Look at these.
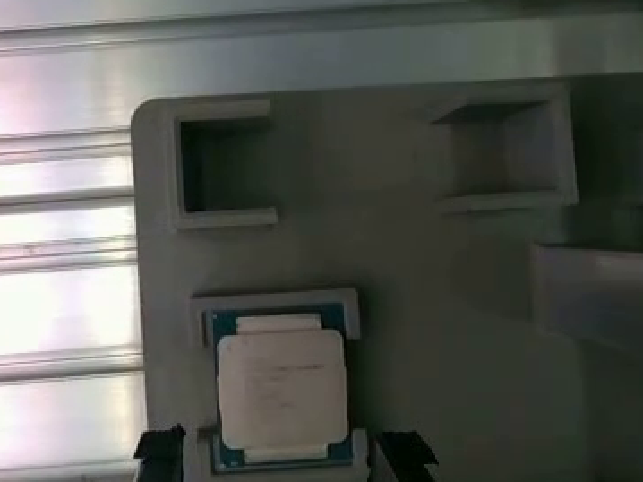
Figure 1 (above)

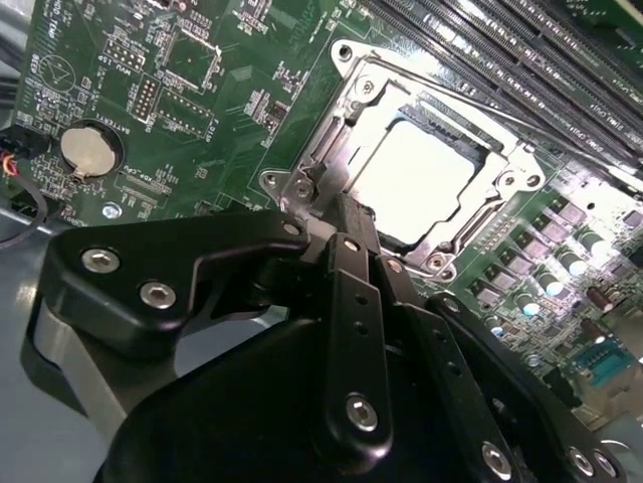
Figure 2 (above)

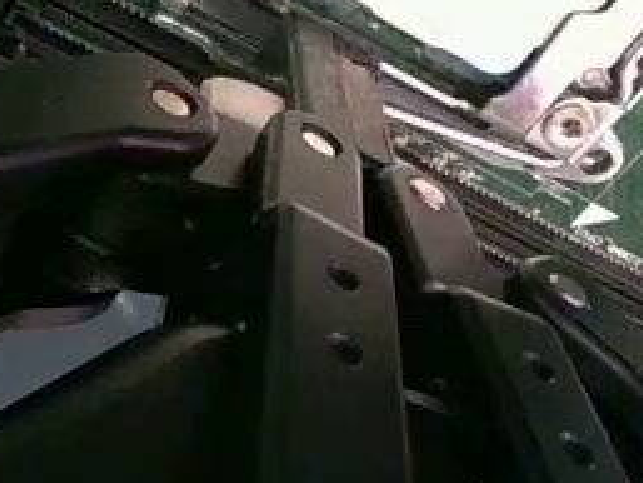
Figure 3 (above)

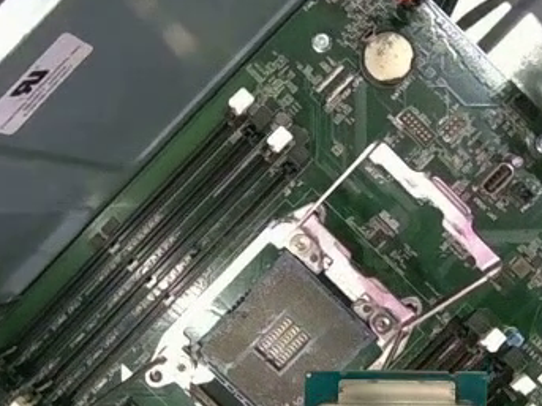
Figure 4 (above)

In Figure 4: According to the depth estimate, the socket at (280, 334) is 0.26 meters from the camera.
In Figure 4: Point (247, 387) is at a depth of 0.26 meters.
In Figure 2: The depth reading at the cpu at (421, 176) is 0.16 meters.
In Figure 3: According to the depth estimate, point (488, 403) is 0.09 meters from the camera.
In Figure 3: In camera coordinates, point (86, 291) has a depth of 0.11 meters.
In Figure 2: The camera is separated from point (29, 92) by 0.15 meters.
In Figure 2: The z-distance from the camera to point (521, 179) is 0.16 meters.
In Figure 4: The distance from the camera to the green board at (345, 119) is 0.26 meters.
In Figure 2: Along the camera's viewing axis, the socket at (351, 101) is 0.14 meters out.
